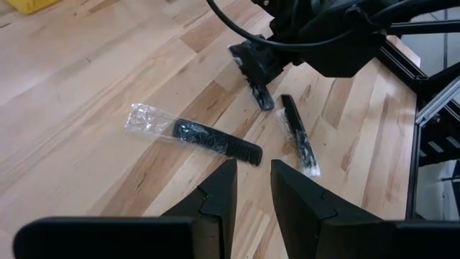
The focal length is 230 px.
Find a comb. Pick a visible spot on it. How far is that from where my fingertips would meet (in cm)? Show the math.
Where the fingertips would meet: pixel (253, 172), depth ≈ 11.0 cm
Comb: pixel (192, 132), depth ≈ 30.4 cm
Forward = object depth - fingertip depth = 30.4 - 11.0 = 19.4 cm
Right of the fingertips ≈ -6.1 cm
Down from the fingertips ≈ -1.7 cm
Total distance = sqrt(forward^2 + right^2 + down^2) = sqrt(19.4^2 + (-6.1)^2 + (-1.7)^2) = 20.4 cm
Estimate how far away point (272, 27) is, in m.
0.296
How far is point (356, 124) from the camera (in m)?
0.452
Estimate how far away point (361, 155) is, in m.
0.422
